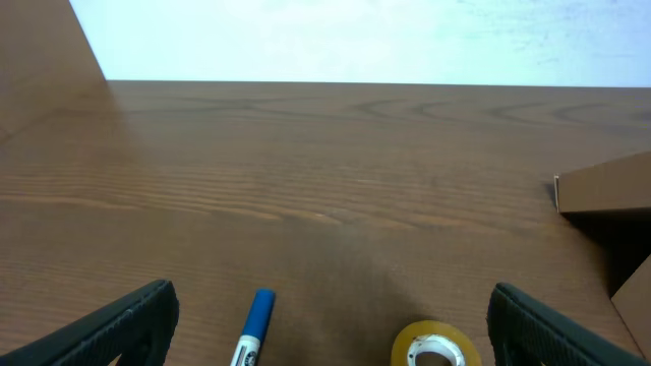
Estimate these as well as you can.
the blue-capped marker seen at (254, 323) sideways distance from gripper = Left 5.2 cm.
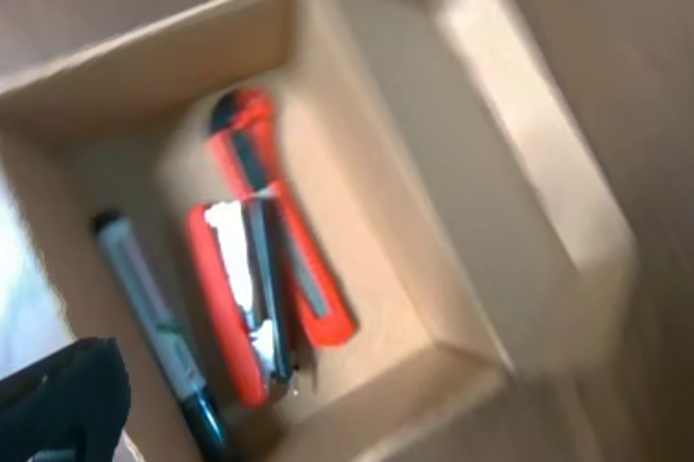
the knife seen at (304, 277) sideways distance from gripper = Left 6.0 cm.
